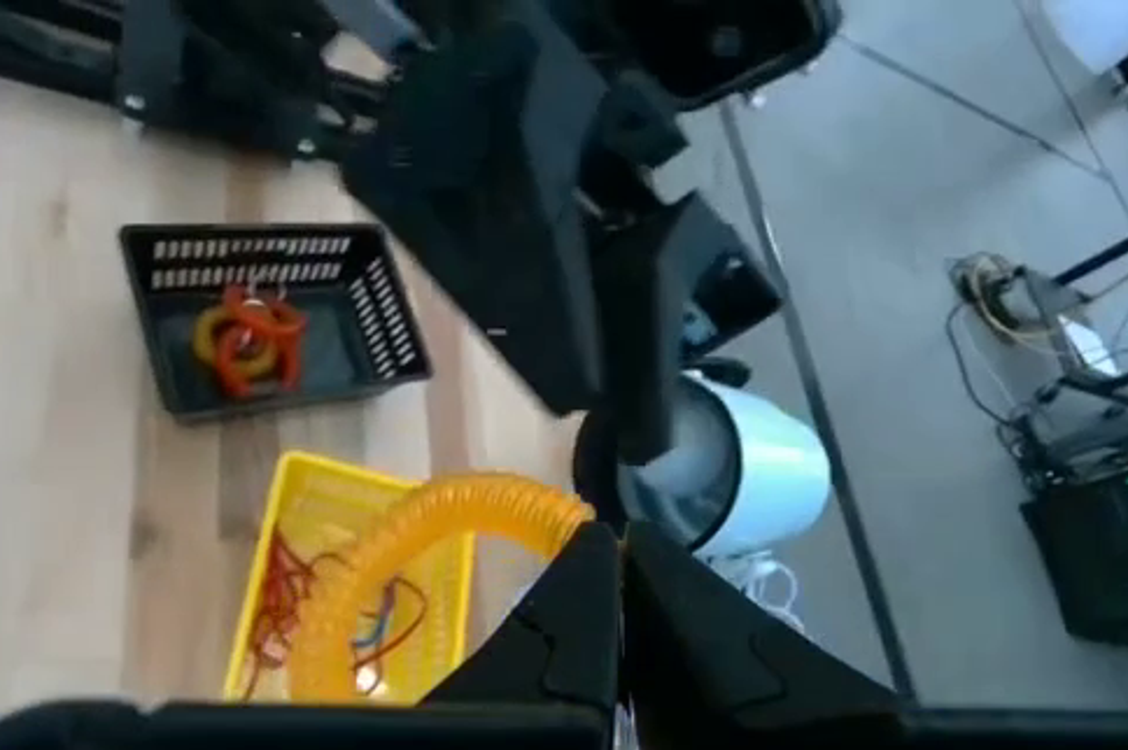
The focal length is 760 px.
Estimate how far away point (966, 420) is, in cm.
277.0
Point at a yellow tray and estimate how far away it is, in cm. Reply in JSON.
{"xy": [315, 476], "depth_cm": 41.3}
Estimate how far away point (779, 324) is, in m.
2.419
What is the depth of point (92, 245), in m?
0.448
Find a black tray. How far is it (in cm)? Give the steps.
Location: (171, 241)
Edge pixels: (144, 327), (402, 290)
Apparent size = sqrt((402 - 144)^2 + (327 - 290)^2) = 261 px
Real size ≈ 15.5 cm
Depth = focal length * real size / apparent size = 760 * 15.5 / 261 = 45.1 cm
